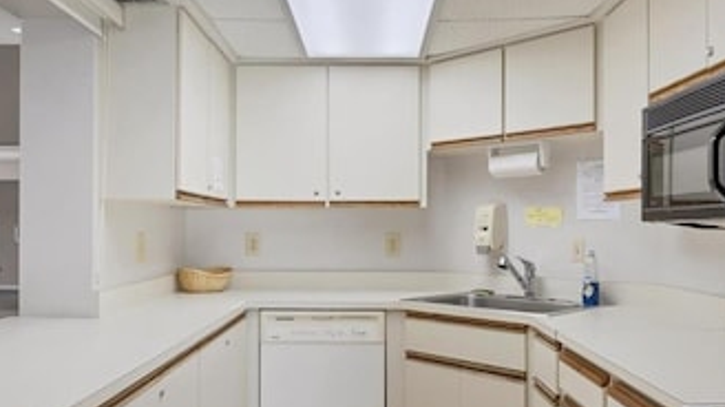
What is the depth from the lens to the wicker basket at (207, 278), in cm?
318.6
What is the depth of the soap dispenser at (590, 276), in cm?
265.6
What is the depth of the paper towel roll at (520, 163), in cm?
291.2
